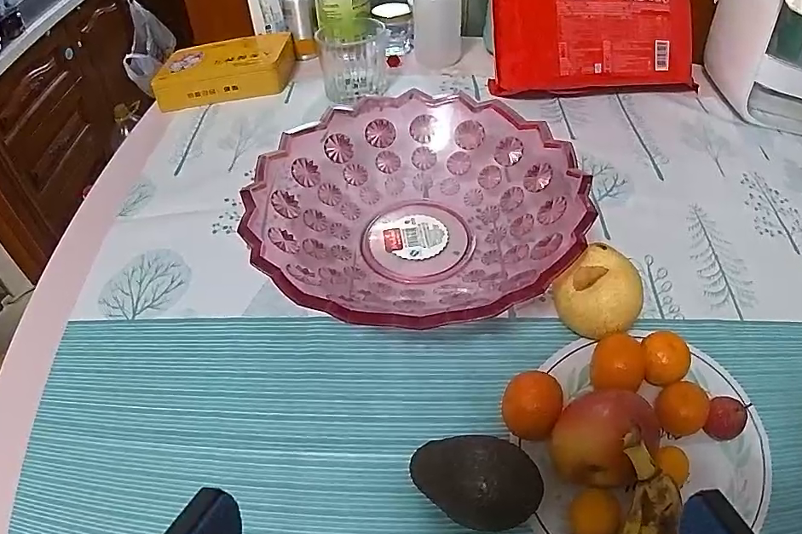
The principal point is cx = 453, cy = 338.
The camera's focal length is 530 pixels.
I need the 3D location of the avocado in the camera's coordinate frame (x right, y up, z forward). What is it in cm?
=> (1.7, -7.7, 29.0)
